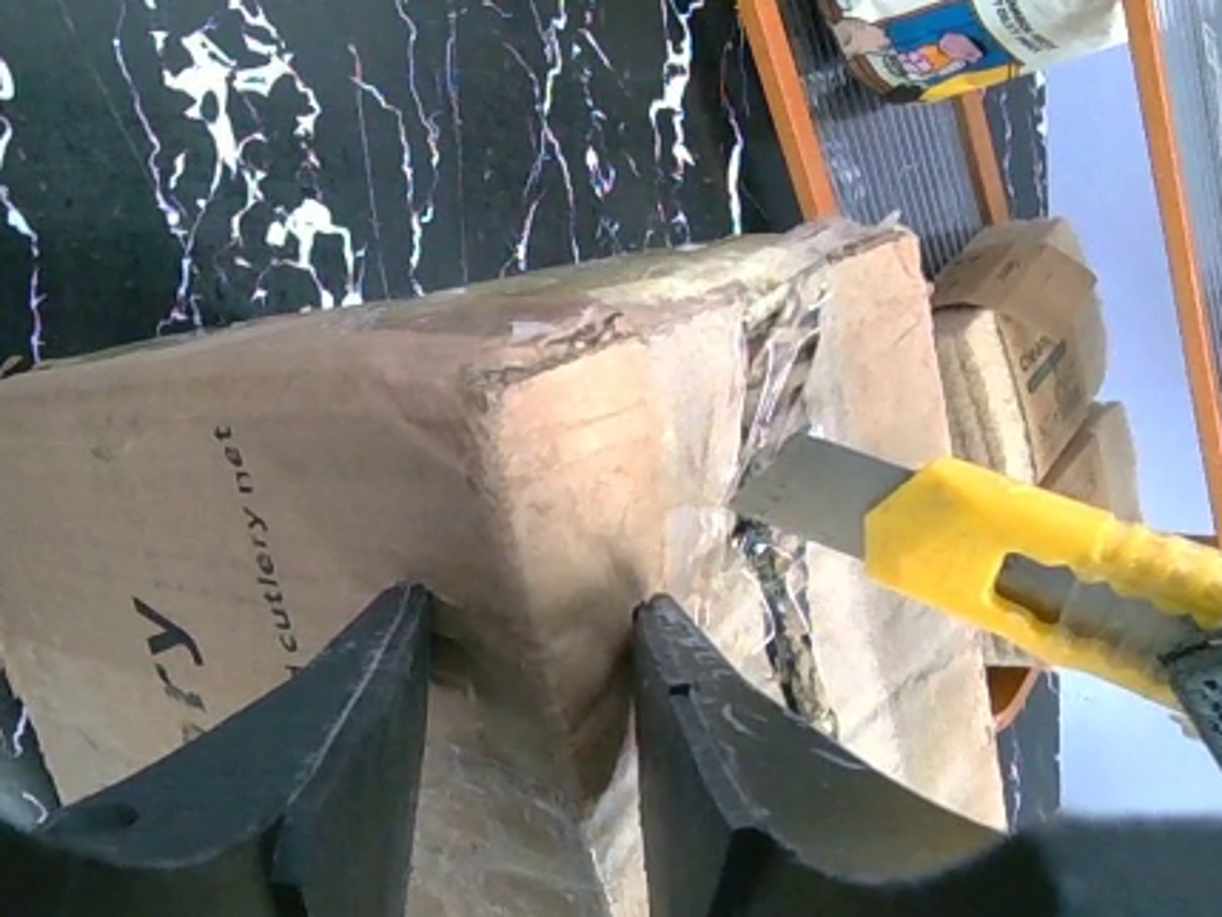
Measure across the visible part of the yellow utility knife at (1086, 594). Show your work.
True span ≈ 2.0 cm
Opposite edges: (1062, 664), (1113, 519)
Span in pixels = √((1113 − 1062)² + (664 − 519)²) = 154 px
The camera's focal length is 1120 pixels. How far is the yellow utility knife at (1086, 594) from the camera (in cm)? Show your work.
Depth = focal length × true span / span in pixels = 1120 × 2.0 / 154 = 14.5 cm
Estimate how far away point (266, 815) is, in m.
0.075
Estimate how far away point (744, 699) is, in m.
0.104
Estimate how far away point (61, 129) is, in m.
0.300
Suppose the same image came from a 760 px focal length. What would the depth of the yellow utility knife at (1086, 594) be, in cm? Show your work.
Depth = focal length × true span / span in pixels = 760 × 2.0 / 154 = 9.9 cm
